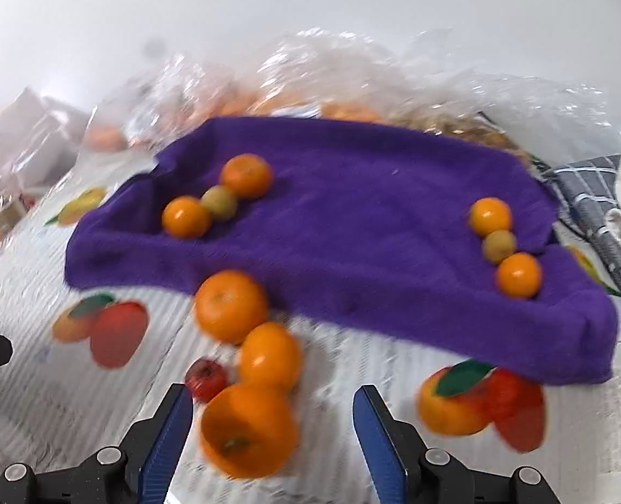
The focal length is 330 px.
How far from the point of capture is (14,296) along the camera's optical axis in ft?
0.676

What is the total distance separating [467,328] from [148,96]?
422 millimetres

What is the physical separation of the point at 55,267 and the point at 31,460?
0.174 meters

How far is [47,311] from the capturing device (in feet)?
0.637

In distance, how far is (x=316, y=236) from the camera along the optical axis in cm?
23.5

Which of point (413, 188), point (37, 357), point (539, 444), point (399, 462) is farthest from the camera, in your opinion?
point (413, 188)

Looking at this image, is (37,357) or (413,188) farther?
(413,188)

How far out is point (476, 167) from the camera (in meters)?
0.292

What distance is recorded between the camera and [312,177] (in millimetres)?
293

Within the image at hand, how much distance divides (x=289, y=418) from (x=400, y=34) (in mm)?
398

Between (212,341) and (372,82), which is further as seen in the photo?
(372,82)

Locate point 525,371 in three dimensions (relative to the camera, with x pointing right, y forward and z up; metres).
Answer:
(0.126, 0.154, -0.061)

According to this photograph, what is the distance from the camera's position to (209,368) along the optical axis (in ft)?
0.479

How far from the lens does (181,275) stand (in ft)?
0.632

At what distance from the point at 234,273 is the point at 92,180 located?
29.1 centimetres

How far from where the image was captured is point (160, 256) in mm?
190

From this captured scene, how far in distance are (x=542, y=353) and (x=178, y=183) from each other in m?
0.295

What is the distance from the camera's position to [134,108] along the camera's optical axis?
14.11 inches

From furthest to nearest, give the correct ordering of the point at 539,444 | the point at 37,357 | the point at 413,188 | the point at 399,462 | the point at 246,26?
the point at 246,26
the point at 413,188
the point at 37,357
the point at 539,444
the point at 399,462

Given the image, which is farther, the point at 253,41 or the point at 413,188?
the point at 253,41

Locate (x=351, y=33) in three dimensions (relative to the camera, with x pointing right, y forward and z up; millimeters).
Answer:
(56, 336, 263)

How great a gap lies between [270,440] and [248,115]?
31.9cm

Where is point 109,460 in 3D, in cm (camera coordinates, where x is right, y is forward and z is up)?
(-4.8, 5.8, -4.9)
